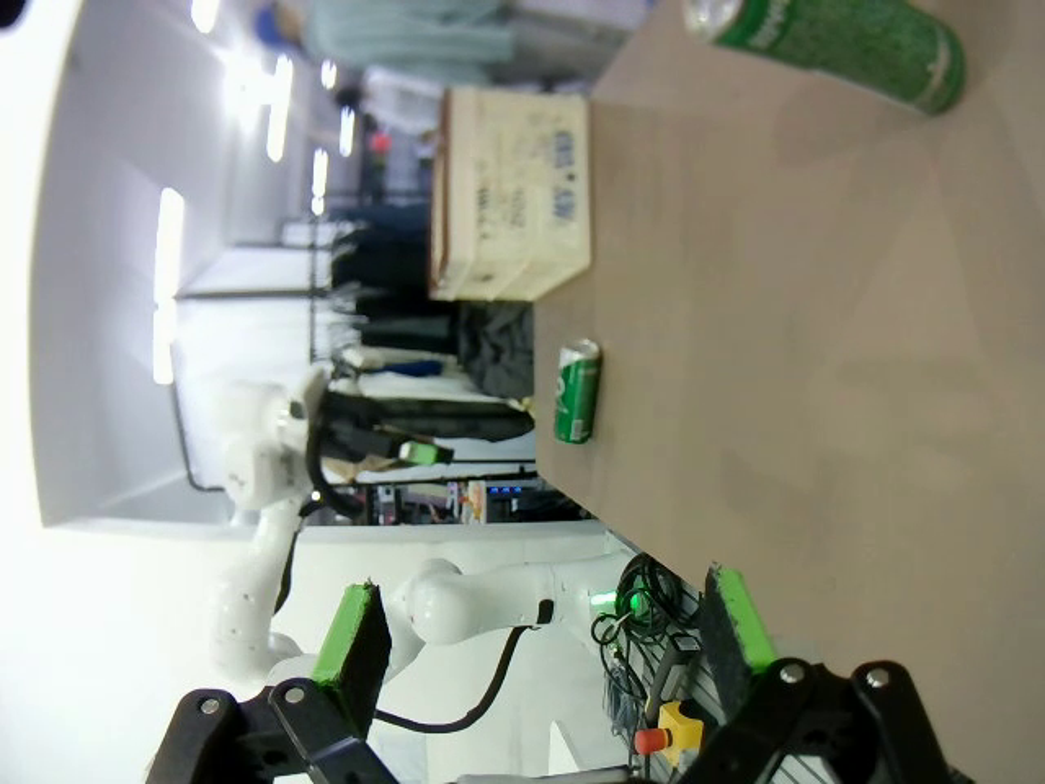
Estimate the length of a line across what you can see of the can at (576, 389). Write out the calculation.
Real size ≈ 14.2 cm
Edges: (571, 443), (582, 341)
Size in the image = √((582 - 571)² + (443 - 341)²) = 103 px
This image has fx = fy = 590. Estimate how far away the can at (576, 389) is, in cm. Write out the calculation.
Depth = focal length · real size / size in the image = 590 · 14.2 / 103 = 81.3 cm
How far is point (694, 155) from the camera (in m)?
0.494
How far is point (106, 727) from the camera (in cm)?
149.3
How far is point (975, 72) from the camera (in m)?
0.189
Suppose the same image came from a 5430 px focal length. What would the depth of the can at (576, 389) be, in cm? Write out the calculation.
Depth = focal length · real size / size in the image = 5430 · 14.2 / 103 = 748.6 cm
